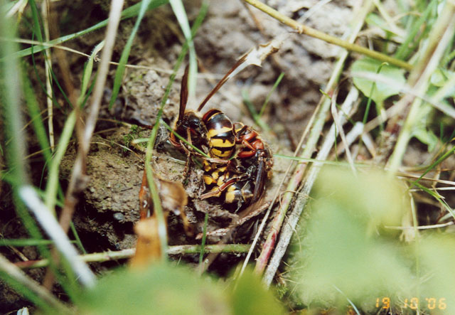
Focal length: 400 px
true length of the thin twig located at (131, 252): 6 cm
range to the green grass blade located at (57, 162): 9 cm
